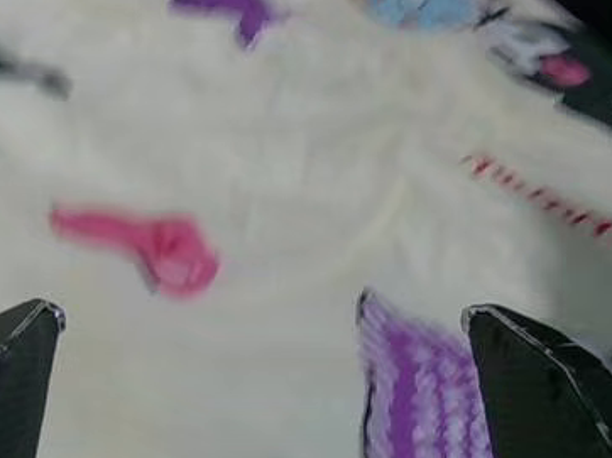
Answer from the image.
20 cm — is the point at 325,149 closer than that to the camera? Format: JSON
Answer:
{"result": false}
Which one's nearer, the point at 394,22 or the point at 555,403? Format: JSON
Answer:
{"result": "point at 555,403"}
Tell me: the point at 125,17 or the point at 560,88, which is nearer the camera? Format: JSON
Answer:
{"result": "point at 125,17"}
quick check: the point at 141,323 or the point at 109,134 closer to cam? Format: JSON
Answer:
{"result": "point at 141,323"}
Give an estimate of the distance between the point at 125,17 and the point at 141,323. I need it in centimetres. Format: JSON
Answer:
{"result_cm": 26.6}
